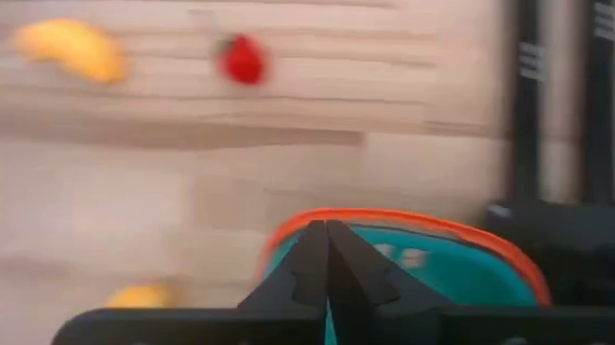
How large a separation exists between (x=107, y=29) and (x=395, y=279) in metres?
0.378

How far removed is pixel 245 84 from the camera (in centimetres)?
32.0

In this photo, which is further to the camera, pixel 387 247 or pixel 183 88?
pixel 183 88

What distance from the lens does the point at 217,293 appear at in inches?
12.11

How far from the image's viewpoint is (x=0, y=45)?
34.2 centimetres

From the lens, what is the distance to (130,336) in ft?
0.112

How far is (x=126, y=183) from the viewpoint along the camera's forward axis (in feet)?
1.052

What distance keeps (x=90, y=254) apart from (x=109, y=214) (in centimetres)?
4.2

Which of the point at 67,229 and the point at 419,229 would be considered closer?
the point at 419,229

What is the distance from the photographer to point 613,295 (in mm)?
162

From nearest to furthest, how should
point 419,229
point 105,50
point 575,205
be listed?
point 419,229, point 575,205, point 105,50

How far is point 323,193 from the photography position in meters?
0.308

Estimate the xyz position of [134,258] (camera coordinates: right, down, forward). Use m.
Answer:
(-0.159, 0.079, 0.315)

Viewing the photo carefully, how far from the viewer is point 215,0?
32.9cm

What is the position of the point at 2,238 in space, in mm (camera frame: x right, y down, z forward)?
(-296, 65, 325)

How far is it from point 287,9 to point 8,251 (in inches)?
13.95

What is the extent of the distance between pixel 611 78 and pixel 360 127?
0.200m

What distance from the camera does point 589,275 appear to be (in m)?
0.210

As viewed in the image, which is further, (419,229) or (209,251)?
(209,251)

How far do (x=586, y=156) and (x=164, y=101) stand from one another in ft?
1.189

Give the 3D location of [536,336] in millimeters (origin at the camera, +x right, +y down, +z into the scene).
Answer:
(23, 17, 36)

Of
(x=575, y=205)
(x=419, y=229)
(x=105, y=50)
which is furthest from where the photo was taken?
(x=105, y=50)

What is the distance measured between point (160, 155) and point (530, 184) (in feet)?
1.056
